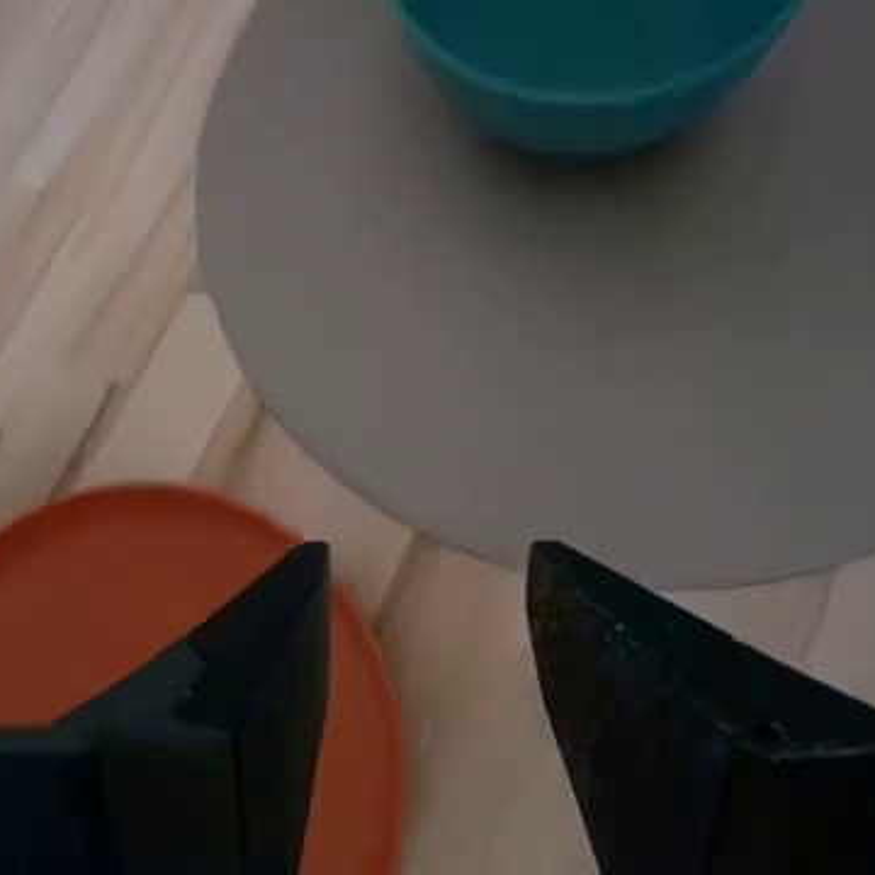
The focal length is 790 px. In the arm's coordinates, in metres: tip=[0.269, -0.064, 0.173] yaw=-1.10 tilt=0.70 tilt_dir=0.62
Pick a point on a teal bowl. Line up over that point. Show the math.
Teal bowl: pixel (582, 76)
Spot straight below the gripper: (464, 672)
Error right in the image ~ 0.062 m
Error up in the image ~ 0.241 m
Image right, in the arm's axes = (cos(yaw), sin(yaw)) = (cos(-1.10), sin(-1.10)) = (0.454, -0.891)
Image up, in the arm's axes = (-sin(yaw), cos(yaw)) = (0.891, 0.454)
Move = error right * image right + error up * image up = 0.062 * (0.454, -0.891) + 0.241 * (0.891, 0.454) = (0.243, 0.054) m
New position = tip + move = (0.269, -0.064) + (0.243, 0.054) = (0.512, -0.010) m
Distance to move = sqrt(0.243**2 + 0.054**2) = 0.249 m
Lined up already (within 0.02 m)? 0.249 >= 0.02, so no
